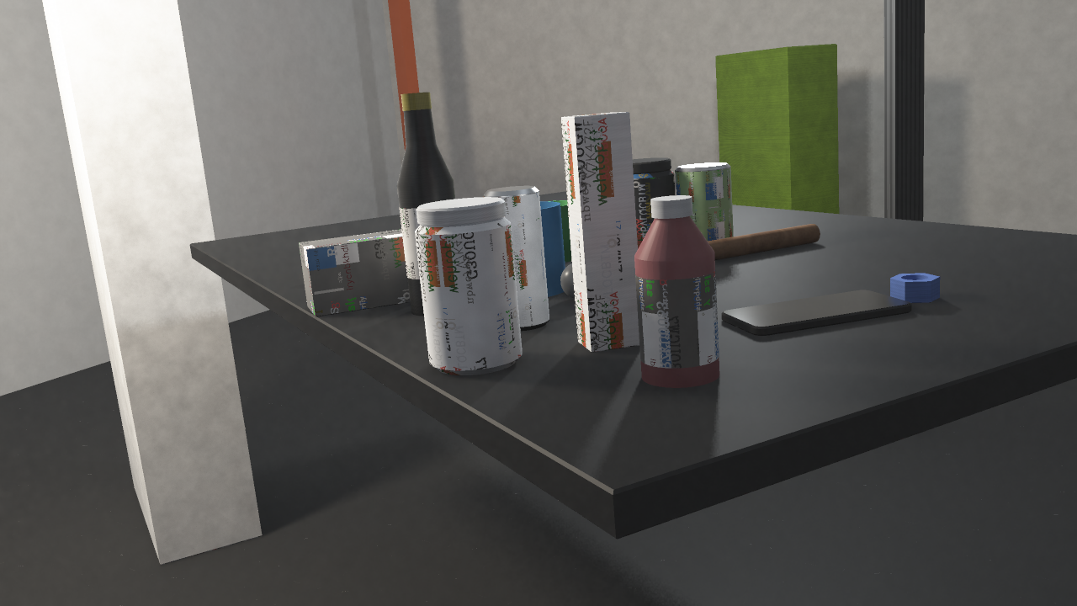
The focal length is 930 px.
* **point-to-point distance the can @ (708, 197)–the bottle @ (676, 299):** 1.9 feet
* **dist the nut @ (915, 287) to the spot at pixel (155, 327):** 5.0 feet
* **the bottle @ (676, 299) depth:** 2.2 feet
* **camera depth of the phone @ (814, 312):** 2.7 feet
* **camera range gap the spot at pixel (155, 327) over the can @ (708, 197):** 2.2 feet
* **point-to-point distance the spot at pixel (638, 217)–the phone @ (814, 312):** 1.4 feet
